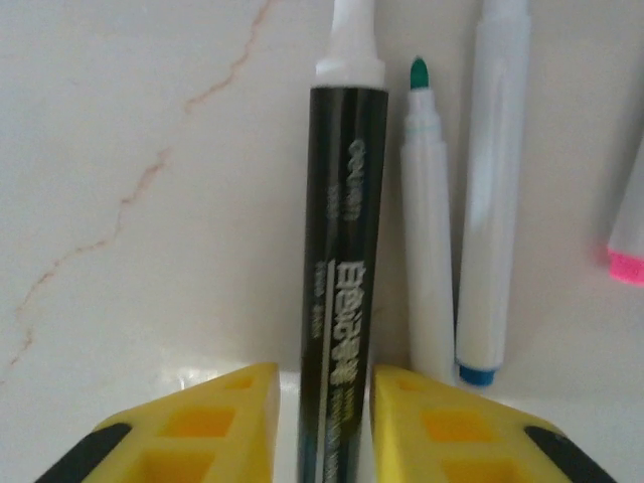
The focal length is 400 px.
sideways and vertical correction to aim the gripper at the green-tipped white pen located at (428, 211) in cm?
right: 2.0, up: 4.2
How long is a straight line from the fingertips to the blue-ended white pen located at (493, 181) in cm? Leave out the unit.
5.8
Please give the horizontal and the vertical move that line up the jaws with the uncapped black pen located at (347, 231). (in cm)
right: 0.4, up: 4.1
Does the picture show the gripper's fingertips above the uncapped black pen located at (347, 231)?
no
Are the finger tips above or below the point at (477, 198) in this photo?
below
